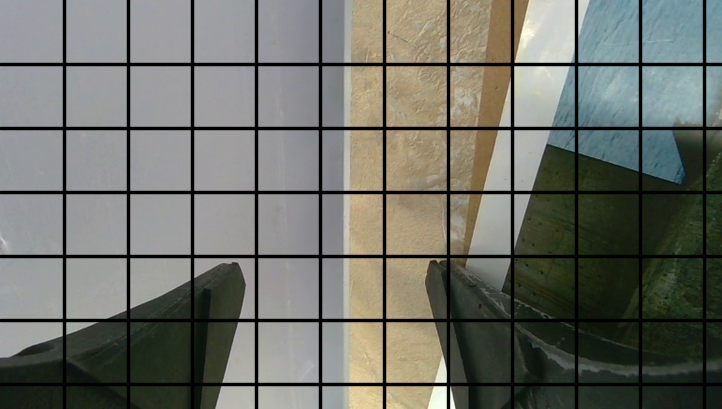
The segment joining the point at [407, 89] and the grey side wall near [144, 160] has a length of 10.9 cm.
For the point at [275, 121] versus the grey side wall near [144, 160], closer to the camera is the grey side wall near [144, 160].
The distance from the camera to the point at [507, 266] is 13.0 cm.
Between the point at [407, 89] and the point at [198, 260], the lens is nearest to the point at [407, 89].
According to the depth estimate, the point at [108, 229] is 16.0 cm from the camera.
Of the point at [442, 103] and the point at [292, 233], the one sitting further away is the point at [292, 233].
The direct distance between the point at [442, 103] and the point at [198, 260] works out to 13.5 cm.
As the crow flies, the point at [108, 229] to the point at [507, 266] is 15.2 cm.
